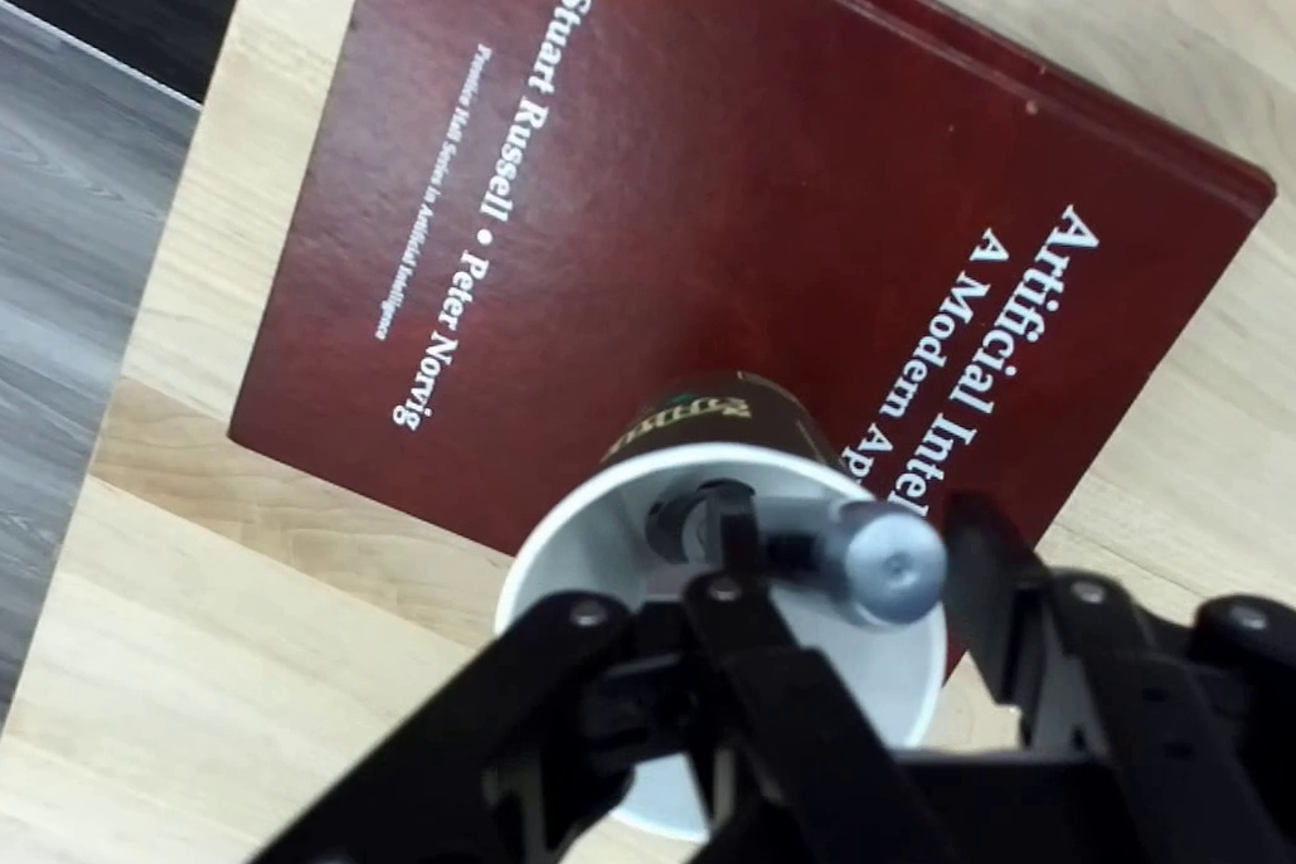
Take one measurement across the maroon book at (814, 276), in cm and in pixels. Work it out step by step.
Actual size ≈ 26.5 cm
Edge pixels: (276, 276), (1218, 276)
Apparent size = 1218 - 276 = 942 px
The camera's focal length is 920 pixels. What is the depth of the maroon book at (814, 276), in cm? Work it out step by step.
Distance = focal length * actual size / apparent size = 920 * 26.5 / 942 = 25.9 cm
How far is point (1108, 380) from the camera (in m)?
0.269
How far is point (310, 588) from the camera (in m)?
0.344
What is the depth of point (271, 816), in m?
0.383
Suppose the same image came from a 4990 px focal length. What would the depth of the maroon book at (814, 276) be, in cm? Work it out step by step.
Distance = focal length * actual size / apparent size = 4990 * 26.5 / 942 = 140.4 cm
